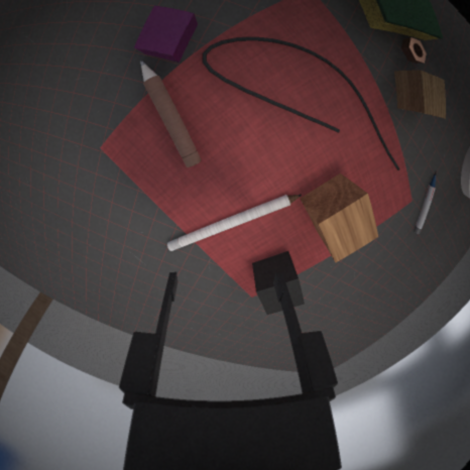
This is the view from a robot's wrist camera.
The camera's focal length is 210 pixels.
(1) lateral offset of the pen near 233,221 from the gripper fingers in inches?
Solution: Right 0.4 inches
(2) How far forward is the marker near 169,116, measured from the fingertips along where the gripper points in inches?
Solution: 2.9 inches
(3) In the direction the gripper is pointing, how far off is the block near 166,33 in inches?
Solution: 2.5 inches
